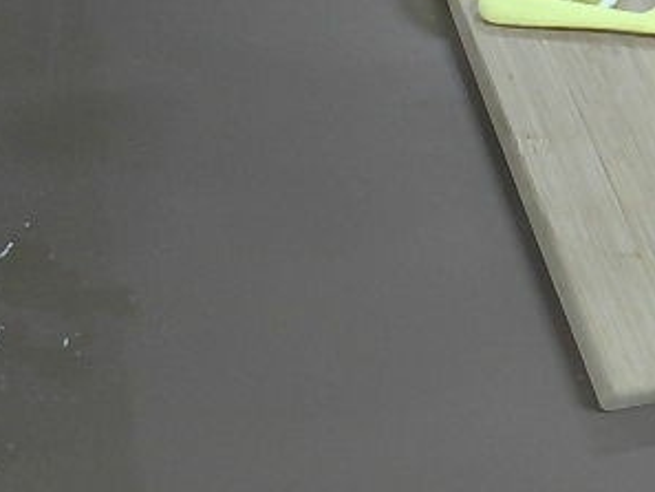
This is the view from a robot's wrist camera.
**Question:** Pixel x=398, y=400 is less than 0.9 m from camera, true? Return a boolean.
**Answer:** True

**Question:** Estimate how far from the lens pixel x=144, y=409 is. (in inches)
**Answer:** 17.0

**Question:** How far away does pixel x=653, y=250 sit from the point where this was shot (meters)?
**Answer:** 0.469

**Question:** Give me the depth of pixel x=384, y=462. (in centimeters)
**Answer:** 42.0

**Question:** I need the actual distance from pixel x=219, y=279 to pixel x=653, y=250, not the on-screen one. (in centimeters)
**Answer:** 20.3

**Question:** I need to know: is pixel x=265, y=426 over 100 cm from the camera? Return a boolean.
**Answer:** False

